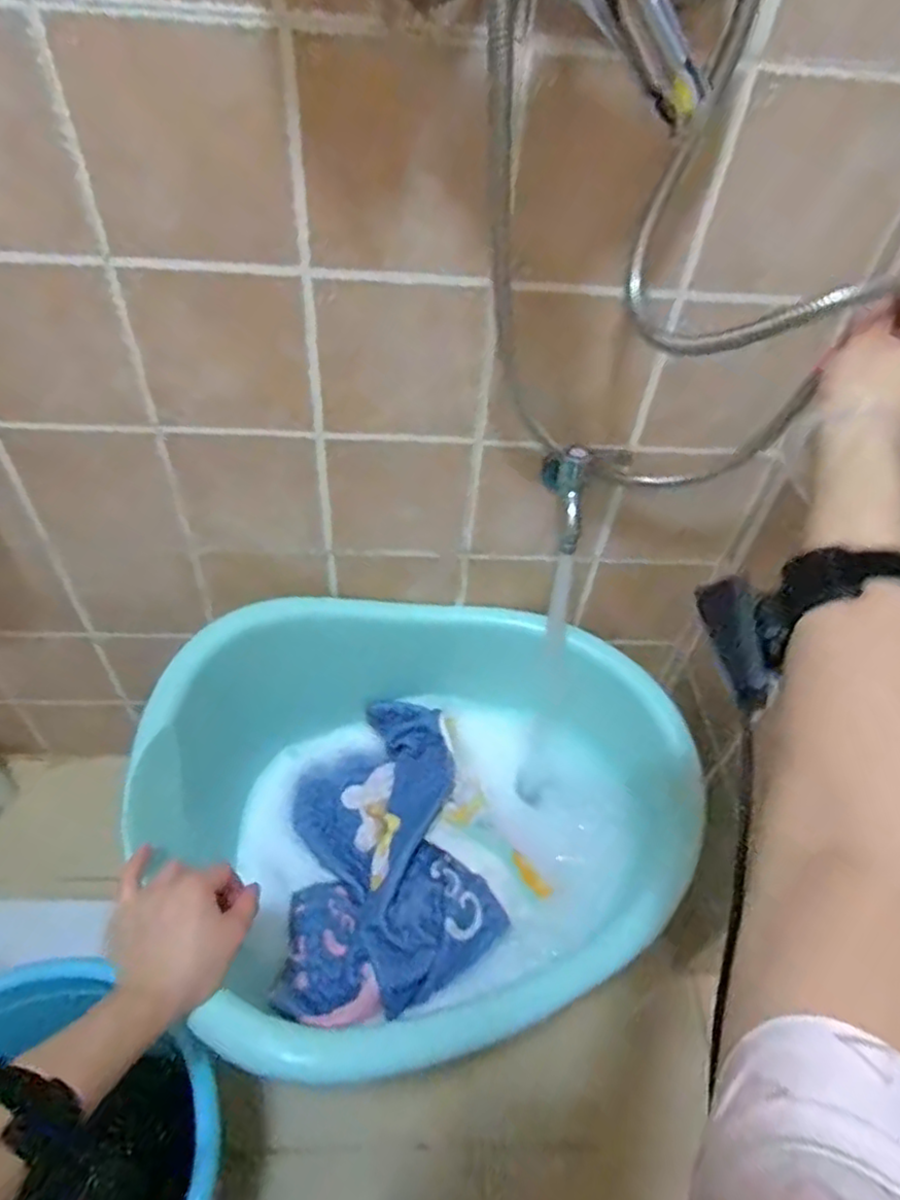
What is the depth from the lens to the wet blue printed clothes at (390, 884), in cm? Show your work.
Edges: (390, 701), (390, 1020)
Real size parallel to the image plane ~ 37.1 cm
Size in pixels = 1020 - 701 = 319 px
Focal length ~ 670 px
Distance = focal length * real size / size in pixels = 670 * 37.1 / 319 = 77.9 cm
